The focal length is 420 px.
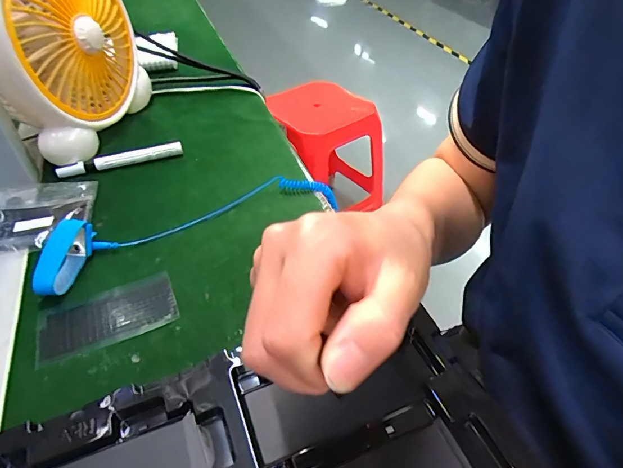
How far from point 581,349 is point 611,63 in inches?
5.40

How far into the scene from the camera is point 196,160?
514mm

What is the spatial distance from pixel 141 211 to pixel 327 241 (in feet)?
1.128

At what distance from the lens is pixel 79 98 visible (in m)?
0.576

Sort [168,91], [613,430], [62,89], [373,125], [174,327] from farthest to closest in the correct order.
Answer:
[373,125]
[168,91]
[62,89]
[174,327]
[613,430]

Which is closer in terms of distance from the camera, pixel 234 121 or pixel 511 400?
pixel 511 400

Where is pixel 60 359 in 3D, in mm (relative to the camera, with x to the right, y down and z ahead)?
(-193, 96, 321)

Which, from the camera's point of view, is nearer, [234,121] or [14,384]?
[14,384]

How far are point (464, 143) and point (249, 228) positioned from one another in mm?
212

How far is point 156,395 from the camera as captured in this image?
0.248 meters

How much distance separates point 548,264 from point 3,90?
19.85 inches

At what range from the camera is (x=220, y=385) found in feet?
0.818

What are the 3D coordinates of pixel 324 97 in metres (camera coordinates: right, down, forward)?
(0.039, -0.406, 1.240)

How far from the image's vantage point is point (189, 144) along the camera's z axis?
52.8cm

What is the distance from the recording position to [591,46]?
20.3 cm

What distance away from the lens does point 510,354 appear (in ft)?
0.917

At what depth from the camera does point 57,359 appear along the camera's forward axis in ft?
1.052

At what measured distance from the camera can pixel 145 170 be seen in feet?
1.646

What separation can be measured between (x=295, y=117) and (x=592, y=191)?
3.426 feet

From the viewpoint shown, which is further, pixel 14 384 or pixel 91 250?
pixel 91 250

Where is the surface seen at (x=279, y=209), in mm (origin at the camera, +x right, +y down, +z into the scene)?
(-34, -26, 448)

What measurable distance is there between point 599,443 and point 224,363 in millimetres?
213

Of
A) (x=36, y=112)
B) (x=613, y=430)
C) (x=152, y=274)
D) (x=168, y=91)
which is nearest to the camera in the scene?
(x=613, y=430)
